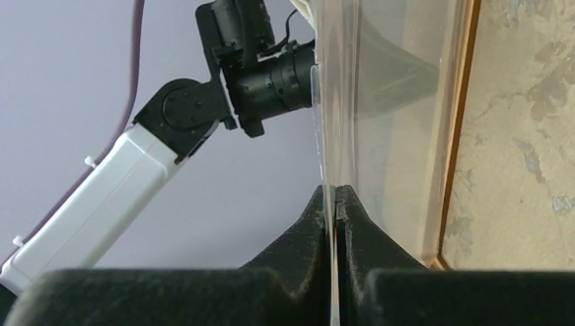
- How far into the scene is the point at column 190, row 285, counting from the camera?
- 3.5 cm
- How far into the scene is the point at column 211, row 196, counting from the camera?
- 67.3 cm
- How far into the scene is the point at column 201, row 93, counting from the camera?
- 39.9 cm
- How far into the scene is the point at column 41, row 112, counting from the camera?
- 58.4 cm
